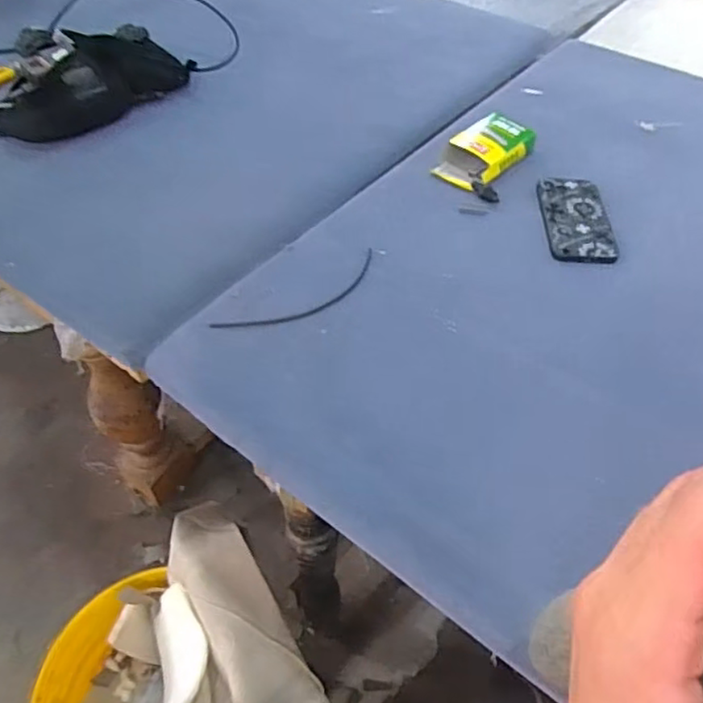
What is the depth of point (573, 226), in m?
0.810
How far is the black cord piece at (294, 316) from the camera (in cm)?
74.3
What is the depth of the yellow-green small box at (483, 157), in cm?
88.8
